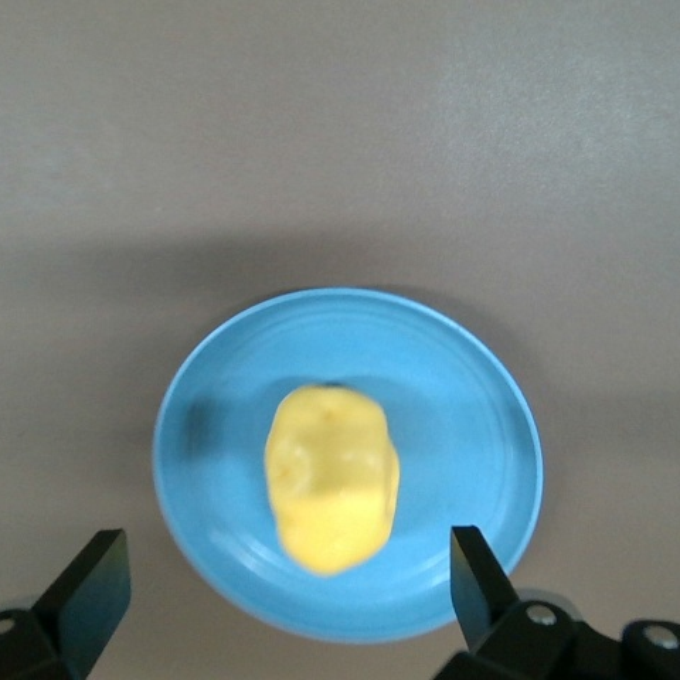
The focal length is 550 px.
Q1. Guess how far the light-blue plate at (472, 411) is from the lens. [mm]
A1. 270 millimeters

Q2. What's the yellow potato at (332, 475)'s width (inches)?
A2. 2.4 inches

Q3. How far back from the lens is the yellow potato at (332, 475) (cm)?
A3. 23.7 centimeters

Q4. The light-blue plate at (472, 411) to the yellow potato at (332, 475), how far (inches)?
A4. 3.2 inches

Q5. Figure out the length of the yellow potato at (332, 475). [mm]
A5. 88 millimeters

